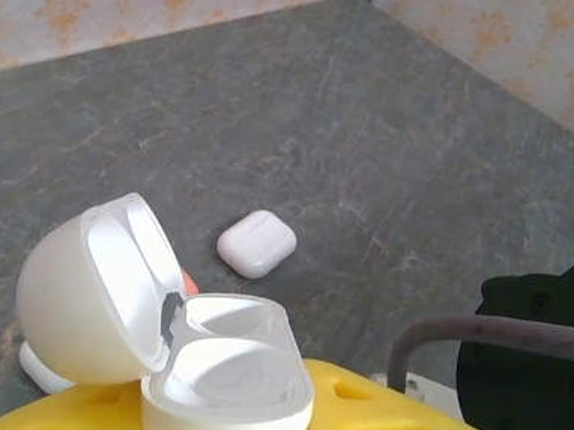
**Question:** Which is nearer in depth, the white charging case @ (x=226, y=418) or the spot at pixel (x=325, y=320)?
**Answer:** the white charging case @ (x=226, y=418)

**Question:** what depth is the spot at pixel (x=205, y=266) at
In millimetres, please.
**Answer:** about 437 millimetres

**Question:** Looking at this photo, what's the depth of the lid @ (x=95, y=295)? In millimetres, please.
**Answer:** about 62 millimetres

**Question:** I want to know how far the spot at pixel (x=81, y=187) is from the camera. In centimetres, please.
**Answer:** about 45.7 centimetres

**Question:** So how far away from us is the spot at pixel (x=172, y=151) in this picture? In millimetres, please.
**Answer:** about 515 millimetres

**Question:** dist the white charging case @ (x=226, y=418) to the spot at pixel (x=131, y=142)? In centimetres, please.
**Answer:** about 47.1 centimetres

